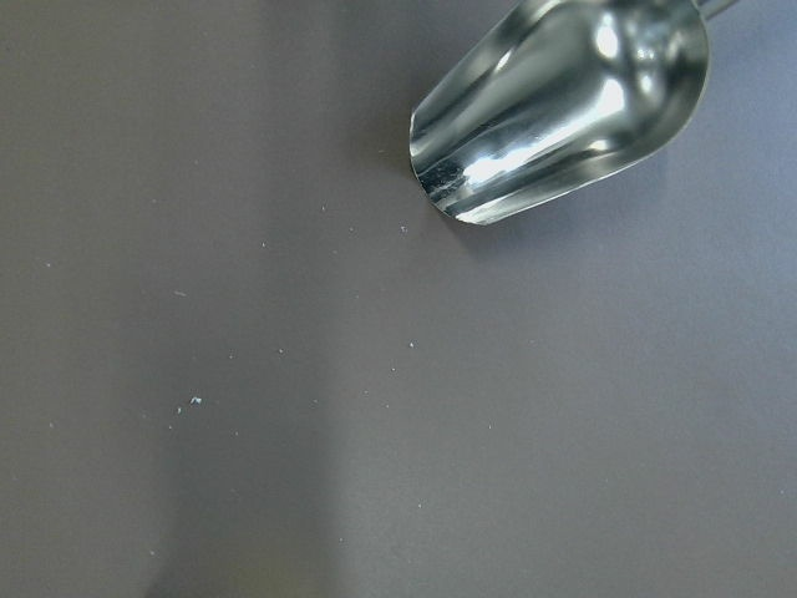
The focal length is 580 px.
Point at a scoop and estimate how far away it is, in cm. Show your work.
Location: (561, 112)
Endpoints: (410, 153), (705, 30)
Size in pixels = √((705 − 410)² + (153 − 30)²) = 320 px
Real size ≈ 14.9 cm
Depth = focal length × real size / size in pixels = 580 × 14.9 / 320 = 27.0 cm
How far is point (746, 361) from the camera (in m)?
0.314
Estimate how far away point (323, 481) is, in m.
0.311
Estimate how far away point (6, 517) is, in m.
0.308
